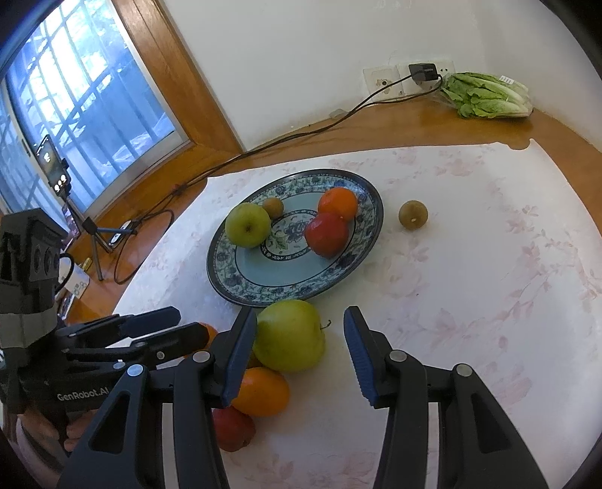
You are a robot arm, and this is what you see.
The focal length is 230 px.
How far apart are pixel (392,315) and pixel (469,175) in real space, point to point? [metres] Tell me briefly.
Measured point to point, pixel (392,315) and pixel (469,175) are 0.180 meters apart.
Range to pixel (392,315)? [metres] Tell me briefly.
The camera sees pixel (392,315) at a depth of 0.140 meters.
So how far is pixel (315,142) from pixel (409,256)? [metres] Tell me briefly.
distance from pixel (315,142) to pixel (409,256) is roughly 0.316 meters
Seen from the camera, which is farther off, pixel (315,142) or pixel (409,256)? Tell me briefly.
For pixel (315,142) versus pixel (409,256), the deeper object is pixel (315,142).
